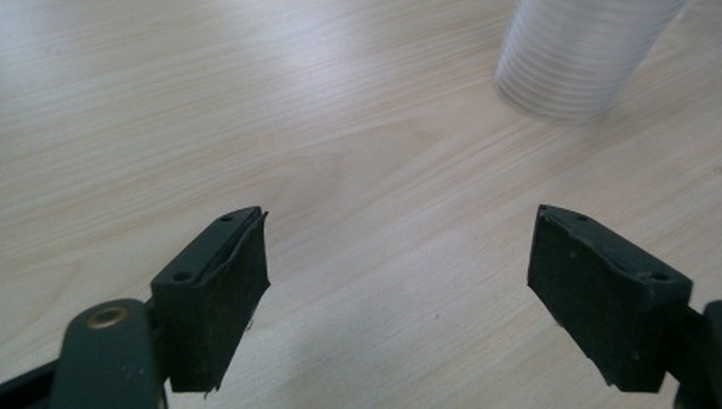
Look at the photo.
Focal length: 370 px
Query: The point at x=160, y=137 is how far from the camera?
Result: Approx. 19.9 centimeters.
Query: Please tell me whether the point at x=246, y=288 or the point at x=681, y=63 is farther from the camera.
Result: The point at x=681, y=63.
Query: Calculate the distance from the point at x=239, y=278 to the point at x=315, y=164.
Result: Approx. 11.4 centimeters.
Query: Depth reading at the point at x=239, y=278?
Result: Approx. 8.2 centimeters.
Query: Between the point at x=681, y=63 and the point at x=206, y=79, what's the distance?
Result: Approx. 30.6 centimeters.
